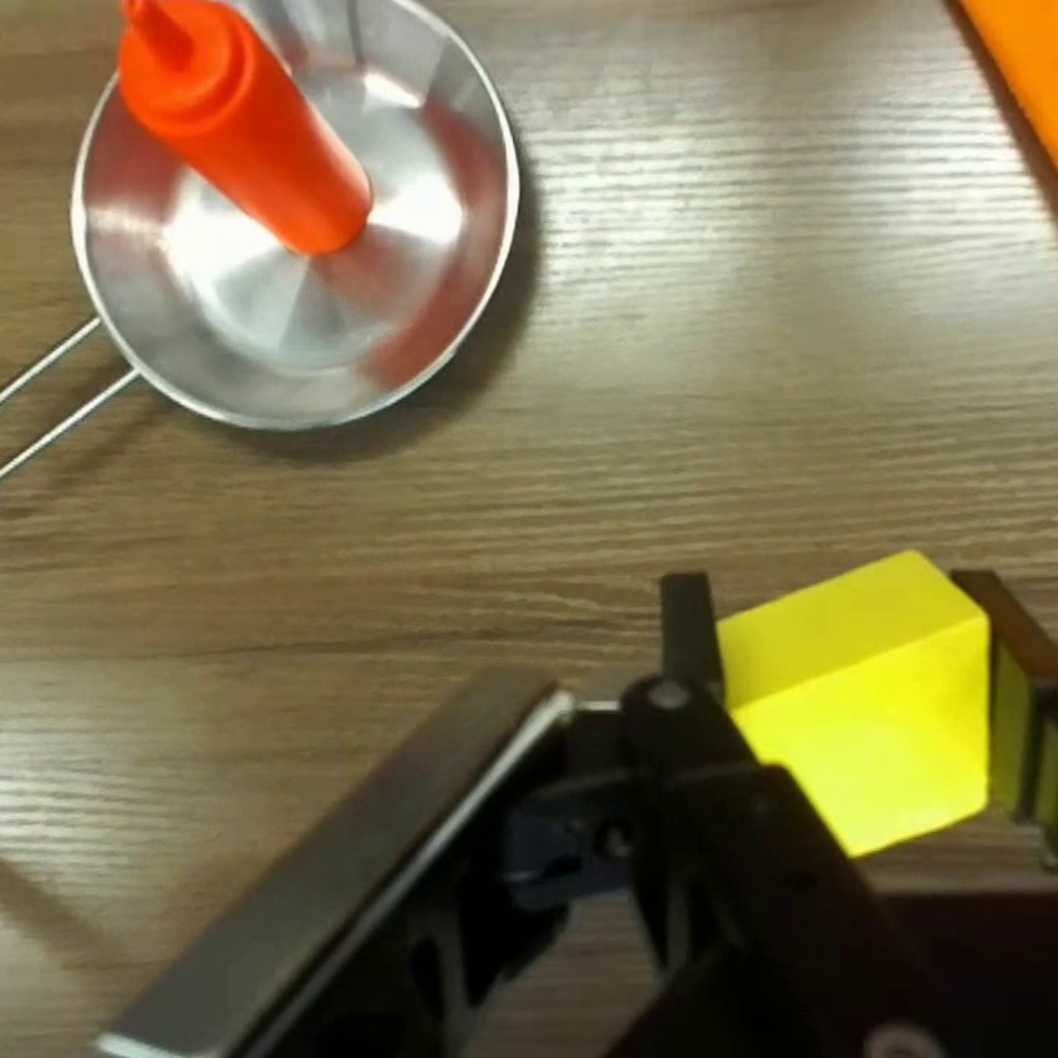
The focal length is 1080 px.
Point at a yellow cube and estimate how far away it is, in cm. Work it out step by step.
Position in the image: (863, 704)
Edge pixels: (827, 580), (923, 835)
Span in pixels = √((923 − 827)² + (835 − 580)²) = 272 px
Physical span ≈ 3.9 cm
Distance from the camera = focal length × physical span ÷ span in pixels = 1080 × 3.9 ÷ 272 = 15.5 cm
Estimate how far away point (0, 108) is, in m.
0.358
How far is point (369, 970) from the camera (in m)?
0.086
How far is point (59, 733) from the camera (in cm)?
35.1
